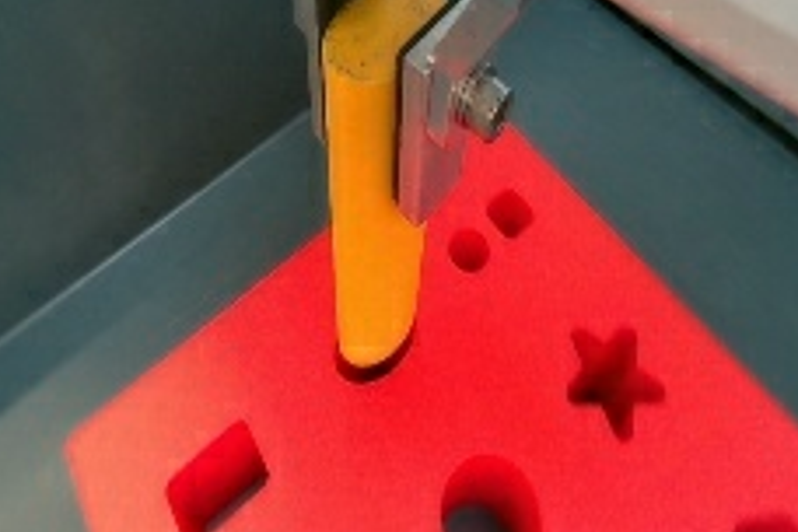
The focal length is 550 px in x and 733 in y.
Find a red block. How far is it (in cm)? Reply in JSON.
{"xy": [642, 505], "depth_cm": 19.2}
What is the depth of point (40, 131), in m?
0.27
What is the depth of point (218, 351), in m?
0.23
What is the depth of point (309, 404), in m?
0.22
